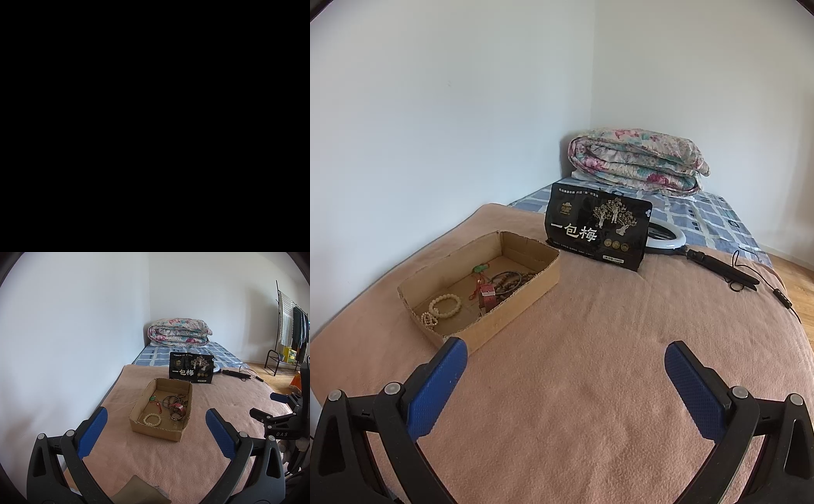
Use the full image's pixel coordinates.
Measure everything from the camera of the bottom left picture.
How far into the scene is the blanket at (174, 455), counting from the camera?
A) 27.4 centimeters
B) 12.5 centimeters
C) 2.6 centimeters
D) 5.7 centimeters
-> A) 27.4 centimeters
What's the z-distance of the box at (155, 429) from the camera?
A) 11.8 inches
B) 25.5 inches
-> A) 11.8 inches
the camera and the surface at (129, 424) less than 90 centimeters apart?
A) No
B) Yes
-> B) Yes
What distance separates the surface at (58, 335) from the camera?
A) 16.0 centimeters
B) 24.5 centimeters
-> B) 24.5 centimeters
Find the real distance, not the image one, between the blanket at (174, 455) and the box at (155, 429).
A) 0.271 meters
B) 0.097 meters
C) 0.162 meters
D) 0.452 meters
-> B) 0.097 meters
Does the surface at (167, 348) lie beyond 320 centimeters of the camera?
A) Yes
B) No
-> B) No
